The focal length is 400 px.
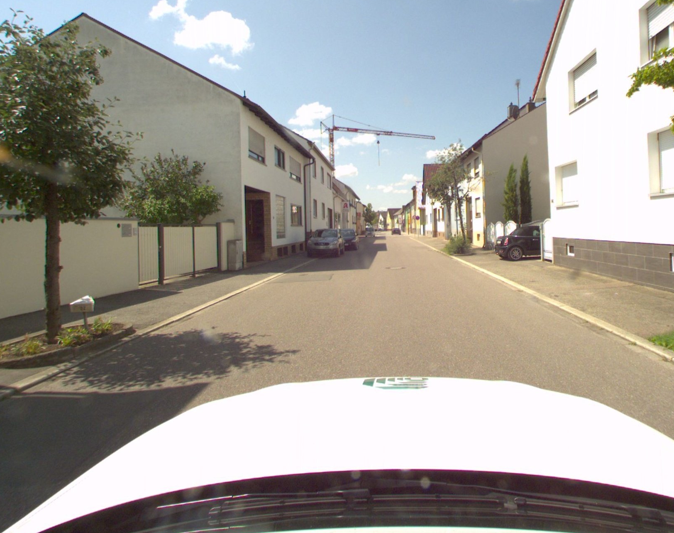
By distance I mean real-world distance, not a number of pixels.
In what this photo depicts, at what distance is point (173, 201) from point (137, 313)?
8.39 metres

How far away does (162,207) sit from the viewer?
49.5 ft

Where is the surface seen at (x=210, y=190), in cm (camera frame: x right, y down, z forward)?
(-463, -288, 1567)

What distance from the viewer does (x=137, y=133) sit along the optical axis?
261 inches

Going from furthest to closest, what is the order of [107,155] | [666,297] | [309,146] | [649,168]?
1. [309,146]
2. [649,168]
3. [666,297]
4. [107,155]

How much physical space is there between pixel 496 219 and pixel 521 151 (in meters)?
4.60

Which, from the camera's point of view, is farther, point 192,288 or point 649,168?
point 192,288

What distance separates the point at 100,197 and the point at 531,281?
9.42 meters

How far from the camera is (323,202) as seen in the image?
34187mm

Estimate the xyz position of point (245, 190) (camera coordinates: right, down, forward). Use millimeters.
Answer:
(-3573, -3039, 16557)

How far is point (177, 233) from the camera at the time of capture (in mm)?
12928

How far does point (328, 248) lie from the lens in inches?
881

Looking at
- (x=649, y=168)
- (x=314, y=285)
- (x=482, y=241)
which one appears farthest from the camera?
(x=482, y=241)

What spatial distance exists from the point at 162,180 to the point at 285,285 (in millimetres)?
6986

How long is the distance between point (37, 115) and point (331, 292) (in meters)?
6.22

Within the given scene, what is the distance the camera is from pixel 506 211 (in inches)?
907

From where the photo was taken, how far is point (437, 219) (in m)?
46.2

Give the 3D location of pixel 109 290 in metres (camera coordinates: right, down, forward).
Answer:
(-5.17, 0.48, 10.24)

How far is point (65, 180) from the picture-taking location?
5737 mm

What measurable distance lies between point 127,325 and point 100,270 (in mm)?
3727

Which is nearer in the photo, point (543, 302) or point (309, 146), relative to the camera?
point (543, 302)

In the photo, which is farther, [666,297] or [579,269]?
[579,269]

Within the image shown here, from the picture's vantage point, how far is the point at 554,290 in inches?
338
